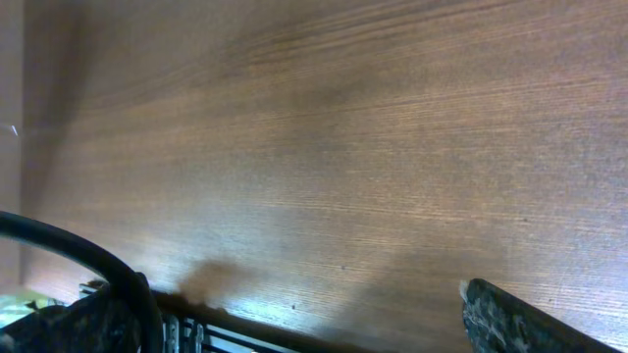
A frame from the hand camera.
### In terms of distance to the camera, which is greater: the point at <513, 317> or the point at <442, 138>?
point at <442, 138>

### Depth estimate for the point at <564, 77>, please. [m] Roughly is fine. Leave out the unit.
0.24

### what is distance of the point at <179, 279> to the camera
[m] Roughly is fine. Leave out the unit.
0.47

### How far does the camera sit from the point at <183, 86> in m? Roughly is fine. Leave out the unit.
0.47

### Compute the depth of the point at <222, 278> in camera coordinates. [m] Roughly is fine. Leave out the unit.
0.42

